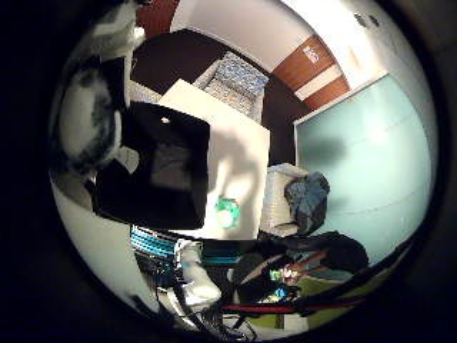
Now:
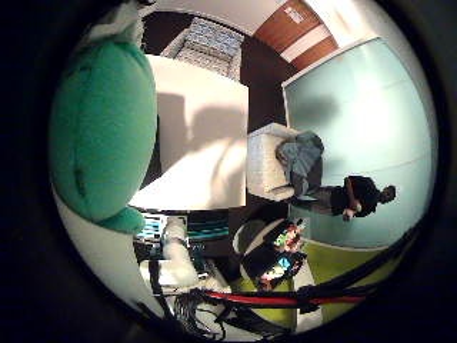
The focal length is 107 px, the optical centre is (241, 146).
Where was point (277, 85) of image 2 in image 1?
[290, 123]
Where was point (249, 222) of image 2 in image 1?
[245, 256]
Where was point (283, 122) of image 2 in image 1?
[293, 161]
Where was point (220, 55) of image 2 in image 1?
[246, 93]
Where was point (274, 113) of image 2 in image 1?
[285, 152]
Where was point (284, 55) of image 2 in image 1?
[298, 93]
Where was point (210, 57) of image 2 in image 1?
[237, 94]
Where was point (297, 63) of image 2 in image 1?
[310, 102]
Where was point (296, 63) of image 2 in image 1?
[308, 102]
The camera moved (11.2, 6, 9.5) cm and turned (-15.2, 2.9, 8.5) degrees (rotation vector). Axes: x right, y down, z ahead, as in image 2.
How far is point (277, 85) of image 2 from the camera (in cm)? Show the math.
Same point in image 1: (290, 123)
Lens distortion: too large to triangulate
Depth by eye: about 247.9 cm
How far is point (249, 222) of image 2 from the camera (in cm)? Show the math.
Same point in image 1: (245, 256)
Lens distortion: too large to triangulate
Depth by eye: about 134.0 cm
